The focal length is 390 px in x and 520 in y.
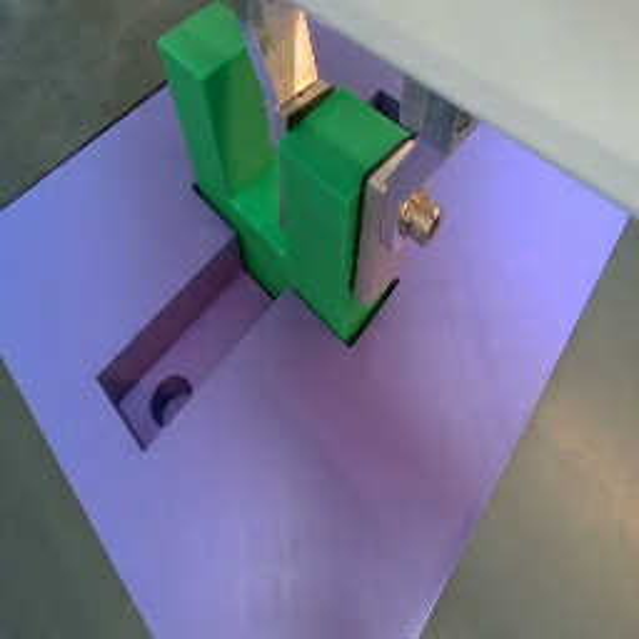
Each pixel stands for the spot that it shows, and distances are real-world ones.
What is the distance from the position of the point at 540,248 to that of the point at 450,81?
13.0cm

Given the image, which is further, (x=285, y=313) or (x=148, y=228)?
(x=148, y=228)

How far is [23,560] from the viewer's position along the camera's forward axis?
178 mm

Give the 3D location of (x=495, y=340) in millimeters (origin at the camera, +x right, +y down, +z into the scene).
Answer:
(73, 6, 156)

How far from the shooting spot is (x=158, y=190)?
19.5 centimetres

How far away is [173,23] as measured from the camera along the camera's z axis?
1.022 ft

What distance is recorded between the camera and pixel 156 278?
17.3 centimetres

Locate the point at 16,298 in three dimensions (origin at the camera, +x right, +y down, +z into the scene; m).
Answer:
(-0.130, -0.008, 0.170)

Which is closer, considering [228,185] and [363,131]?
[363,131]

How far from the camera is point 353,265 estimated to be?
5.31 inches

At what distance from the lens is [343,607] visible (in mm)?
119

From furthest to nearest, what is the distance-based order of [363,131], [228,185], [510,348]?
[228,185] > [510,348] > [363,131]

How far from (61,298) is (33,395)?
0.115 feet

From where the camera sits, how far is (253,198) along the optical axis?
180mm

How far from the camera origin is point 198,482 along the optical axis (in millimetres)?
137

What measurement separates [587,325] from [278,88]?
19.9 centimetres

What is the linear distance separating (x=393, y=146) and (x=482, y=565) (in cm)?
14.1

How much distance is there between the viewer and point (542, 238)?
17.6cm

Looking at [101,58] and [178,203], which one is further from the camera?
[101,58]

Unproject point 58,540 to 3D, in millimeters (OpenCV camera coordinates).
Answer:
(-119, 77, 181)

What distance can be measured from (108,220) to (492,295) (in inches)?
7.03

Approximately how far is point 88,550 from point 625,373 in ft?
0.911

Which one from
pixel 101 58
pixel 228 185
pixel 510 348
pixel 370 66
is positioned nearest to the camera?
pixel 510 348
